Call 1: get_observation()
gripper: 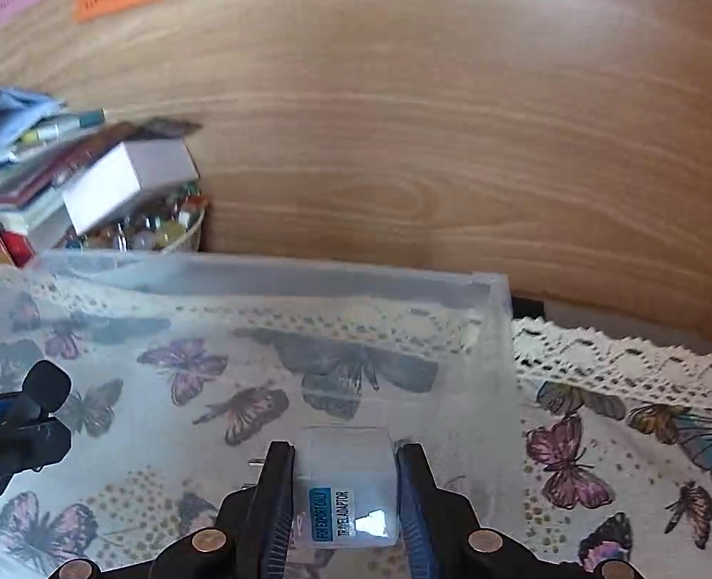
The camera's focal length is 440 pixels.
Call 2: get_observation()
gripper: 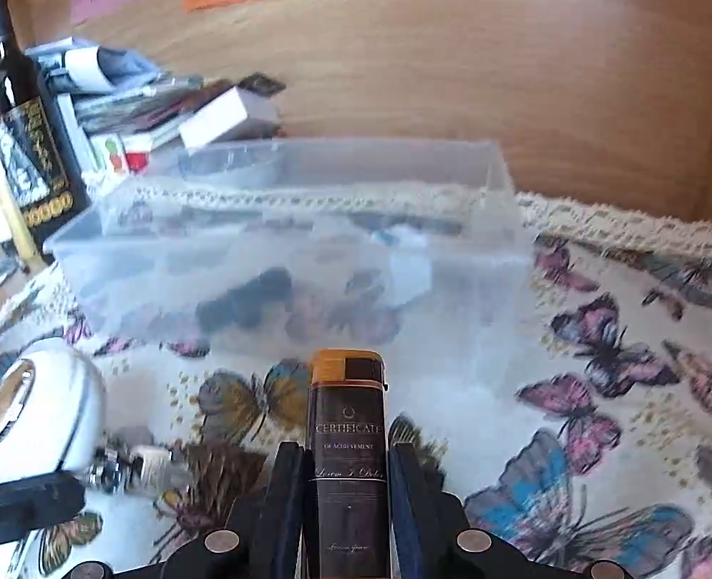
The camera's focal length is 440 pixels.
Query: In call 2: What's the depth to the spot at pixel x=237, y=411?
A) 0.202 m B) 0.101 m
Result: A
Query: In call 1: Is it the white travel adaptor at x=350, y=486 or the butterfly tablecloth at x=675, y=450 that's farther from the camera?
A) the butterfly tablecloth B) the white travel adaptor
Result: A
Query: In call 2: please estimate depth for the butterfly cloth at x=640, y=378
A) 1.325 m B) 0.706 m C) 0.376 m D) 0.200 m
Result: D
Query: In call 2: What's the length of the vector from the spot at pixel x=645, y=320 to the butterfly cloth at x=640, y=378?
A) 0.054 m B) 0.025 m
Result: A
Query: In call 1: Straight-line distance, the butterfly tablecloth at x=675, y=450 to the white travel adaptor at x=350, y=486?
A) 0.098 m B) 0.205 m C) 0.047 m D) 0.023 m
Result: B
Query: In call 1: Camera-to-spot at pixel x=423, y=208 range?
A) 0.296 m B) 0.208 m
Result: A
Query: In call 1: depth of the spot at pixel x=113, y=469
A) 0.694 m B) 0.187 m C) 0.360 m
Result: B
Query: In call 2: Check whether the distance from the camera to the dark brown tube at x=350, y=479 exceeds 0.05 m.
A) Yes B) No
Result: A
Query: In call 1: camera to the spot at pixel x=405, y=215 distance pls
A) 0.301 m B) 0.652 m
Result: A
